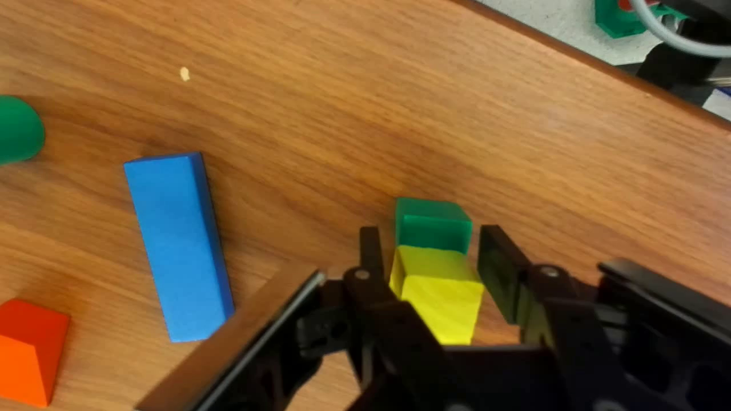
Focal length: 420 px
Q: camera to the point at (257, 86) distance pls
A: 18.8 centimetres
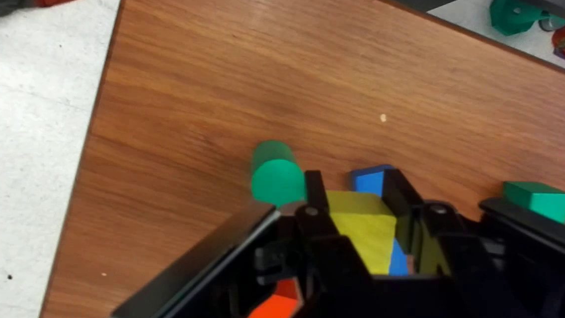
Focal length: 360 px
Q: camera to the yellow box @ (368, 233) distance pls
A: 10.5 centimetres
